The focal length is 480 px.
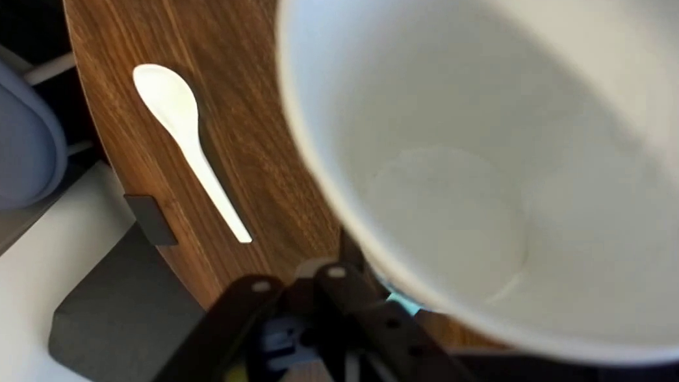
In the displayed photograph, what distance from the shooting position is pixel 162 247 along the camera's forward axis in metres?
0.41

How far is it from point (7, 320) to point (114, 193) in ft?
1.91

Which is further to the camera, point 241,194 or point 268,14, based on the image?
point 241,194

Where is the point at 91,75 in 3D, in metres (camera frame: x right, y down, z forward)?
(-0.159, -0.075, 0.314)

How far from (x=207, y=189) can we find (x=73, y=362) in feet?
4.51

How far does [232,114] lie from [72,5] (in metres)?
0.11

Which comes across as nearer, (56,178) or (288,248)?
(288,248)

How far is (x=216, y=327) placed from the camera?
0.10m

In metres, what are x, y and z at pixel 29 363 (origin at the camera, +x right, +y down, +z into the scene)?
(-0.904, 0.505, 1.428)

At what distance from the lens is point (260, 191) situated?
335 mm

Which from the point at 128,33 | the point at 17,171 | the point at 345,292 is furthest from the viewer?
the point at 17,171

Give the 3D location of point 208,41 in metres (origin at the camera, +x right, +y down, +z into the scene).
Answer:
(-0.074, -0.085, 0.274)

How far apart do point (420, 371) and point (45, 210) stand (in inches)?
78.02

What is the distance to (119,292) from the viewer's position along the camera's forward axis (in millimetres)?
1380

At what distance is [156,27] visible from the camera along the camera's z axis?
278mm

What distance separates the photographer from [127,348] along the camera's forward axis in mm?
1316

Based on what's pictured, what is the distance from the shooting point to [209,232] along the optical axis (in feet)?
1.24

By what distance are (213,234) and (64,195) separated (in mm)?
1714

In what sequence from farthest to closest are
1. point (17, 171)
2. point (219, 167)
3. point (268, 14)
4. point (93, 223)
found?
point (93, 223), point (17, 171), point (219, 167), point (268, 14)

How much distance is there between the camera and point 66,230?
5.698ft

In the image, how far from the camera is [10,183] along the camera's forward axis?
1551 mm

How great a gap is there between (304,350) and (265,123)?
0.20 metres

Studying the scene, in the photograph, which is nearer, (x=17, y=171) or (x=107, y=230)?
(x=17, y=171)
